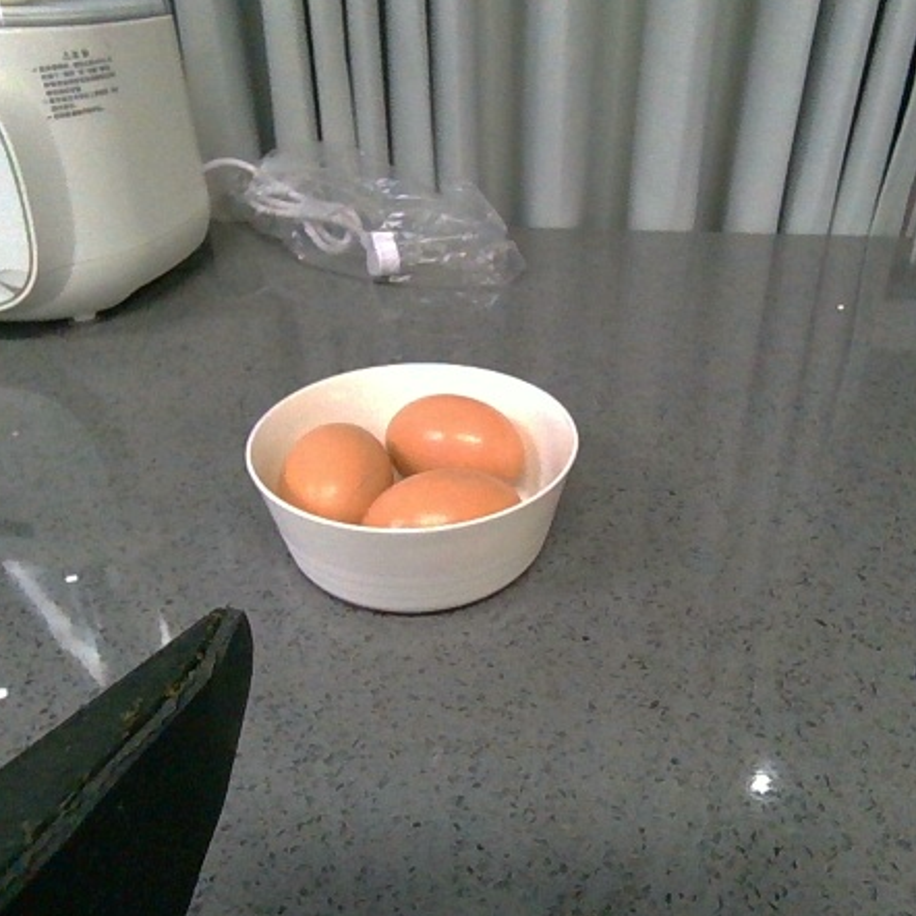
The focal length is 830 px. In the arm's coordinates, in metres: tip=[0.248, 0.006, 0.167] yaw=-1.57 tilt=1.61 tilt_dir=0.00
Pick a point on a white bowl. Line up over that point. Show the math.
White bowl: at (446, 566)
Spot straight below the gripper: below the picture
Error right in the picture: about -0.028 m
Error up in the picture: about 0.136 m
Picture right, in the arm's axes = (cos(yaw), sin(yaw)) = (cos(-1.57), sin(-1.57)) = (0.001, -1.000)
Picture up, in the arm's axes = (-sin(yaw), cos(yaw)) = (1.000, 0.001)
Move = error right * picture right + error up * picture up = -0.028 * (0.001, -1.000) + 0.136 * (1.000, 0.001) = (0.136, 0.028) m
Goal = tip + move = (0.248, 0.006) + (0.136, 0.028) = (0.384, 0.034) m
Length of the move = sqrt(0.136^2 + 0.028^2) = 0.139 m
Lined up before moving (within 0.02 m)? 0.139 >= 0.02, so no
